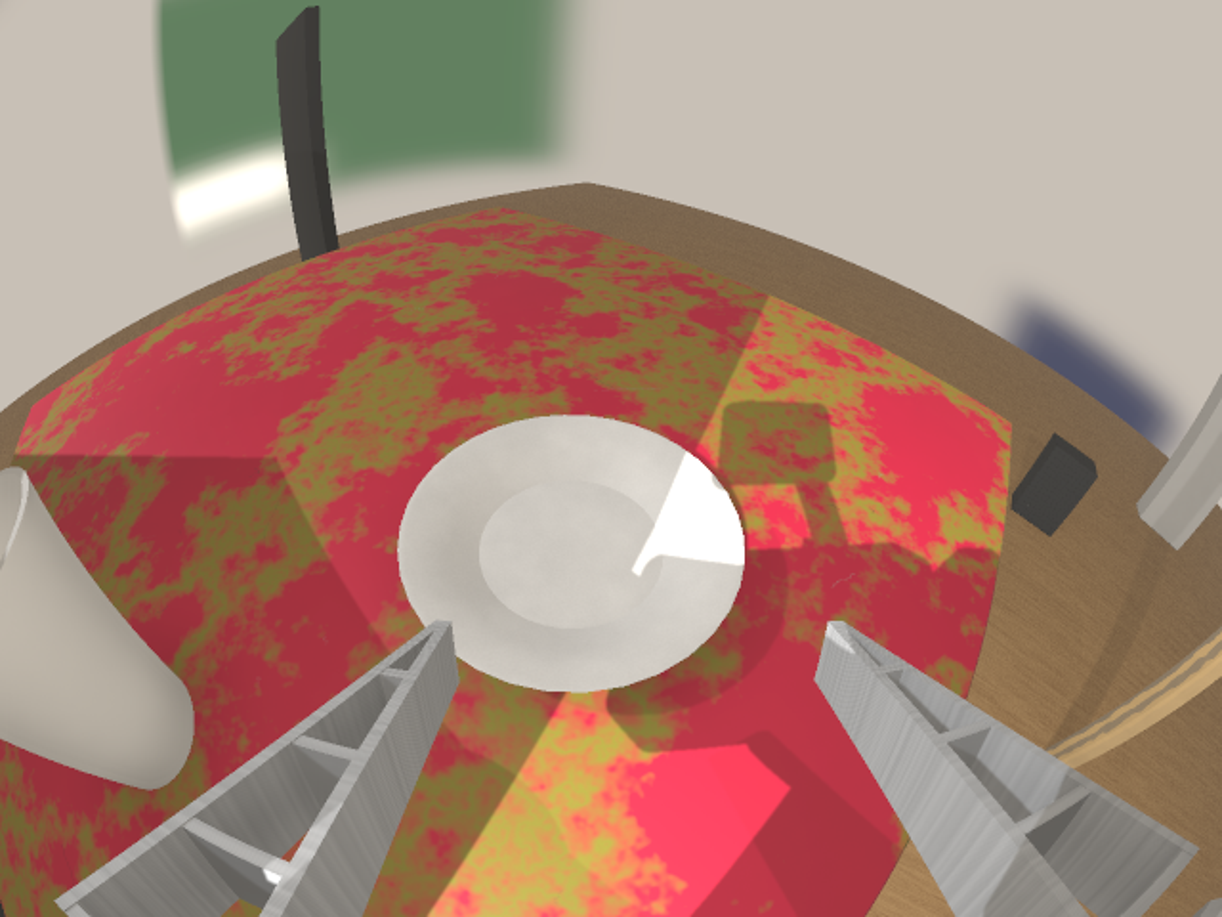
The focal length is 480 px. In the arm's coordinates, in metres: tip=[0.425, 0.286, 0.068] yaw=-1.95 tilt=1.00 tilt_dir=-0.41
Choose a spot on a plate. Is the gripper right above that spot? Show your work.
Plate: pixel (571, 553)
Where the gripper would land if lowered straight down: (619, 734)
Offset right in the picture ≈ -0.020 m
Offset up in the picture ≈ 0.076 m
Picture right, in the arm's axes = (cos(yaw), sin(yaw)) = (cos(-1.95), sin(-1.95)) = (-0.370, -0.929)
Picture up, in the arm's axes = (-sin(yaw), cos(yaw)) = (0.929, -0.370)
Move = offset right · picture right + offset up · picture up = -0.020 · (-0.370, -0.929) + 0.076 · (0.929, -0.370) = (0.078, -0.010) m
New position = tip + move = (0.425, 0.286) + (0.078, -0.010) = (0.503, 0.276) m
Distance to move = √(0.078² + (-0.010)²) = 0.079 m
Lined up (within 0.02 m)? 0.079 ≥ 0.02, so no
